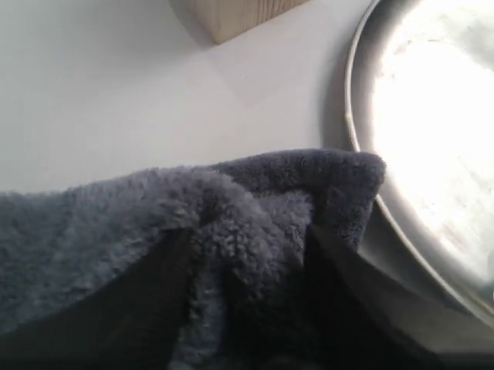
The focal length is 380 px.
Is the plate at (x=432, y=116) positioned to the left or right of the gripper in this frame?
right

Homework: given the wrist camera view, must the robot's hand move up or down to point directly at the plate at (x=432, y=116)?
up

gripper pushed 20 cm where it points... still short of the plate at (x=432, y=116)?
no

